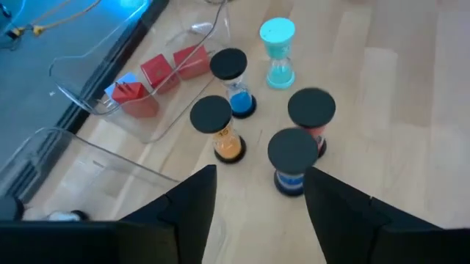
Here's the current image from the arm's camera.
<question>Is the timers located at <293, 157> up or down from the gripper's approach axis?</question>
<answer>down</answer>
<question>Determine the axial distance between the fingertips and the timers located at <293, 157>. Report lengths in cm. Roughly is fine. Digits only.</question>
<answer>10</answer>
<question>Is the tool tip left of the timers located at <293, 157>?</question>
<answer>yes</answer>
